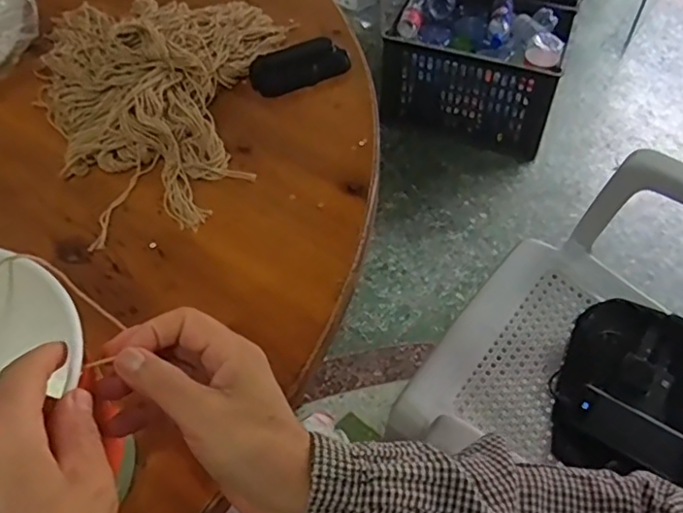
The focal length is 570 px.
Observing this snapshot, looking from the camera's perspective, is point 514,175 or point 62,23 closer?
point 62,23

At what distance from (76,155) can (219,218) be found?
149 millimetres

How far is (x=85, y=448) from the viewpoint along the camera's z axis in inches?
9.35

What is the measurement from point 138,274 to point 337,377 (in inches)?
32.40

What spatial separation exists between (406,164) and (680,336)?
38.25 inches

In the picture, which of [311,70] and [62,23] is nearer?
[311,70]

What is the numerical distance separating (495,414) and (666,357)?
0.906 ft

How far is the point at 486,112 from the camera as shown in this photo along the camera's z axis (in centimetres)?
158.4

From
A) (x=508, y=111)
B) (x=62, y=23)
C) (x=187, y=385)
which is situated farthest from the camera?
(x=508, y=111)

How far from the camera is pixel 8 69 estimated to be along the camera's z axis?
2.116 ft

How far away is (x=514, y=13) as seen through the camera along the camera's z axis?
1.57 m

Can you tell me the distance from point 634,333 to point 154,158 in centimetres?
69.8

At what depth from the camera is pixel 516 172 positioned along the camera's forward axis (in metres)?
1.62

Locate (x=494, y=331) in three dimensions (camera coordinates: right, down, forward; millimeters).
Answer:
(228, 112, 836)

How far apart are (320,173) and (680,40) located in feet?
6.50

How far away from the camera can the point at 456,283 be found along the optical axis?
1.39 metres

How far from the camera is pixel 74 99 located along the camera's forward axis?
0.58 m

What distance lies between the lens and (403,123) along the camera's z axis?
5.652ft

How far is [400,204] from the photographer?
1.57 metres

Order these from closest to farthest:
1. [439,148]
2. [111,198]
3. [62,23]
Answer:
1. [111,198]
2. [62,23]
3. [439,148]

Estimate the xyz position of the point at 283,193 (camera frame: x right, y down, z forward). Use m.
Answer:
(-0.052, -0.057, 0.531)

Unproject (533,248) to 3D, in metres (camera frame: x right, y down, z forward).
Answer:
(0.310, -0.013, 0.906)
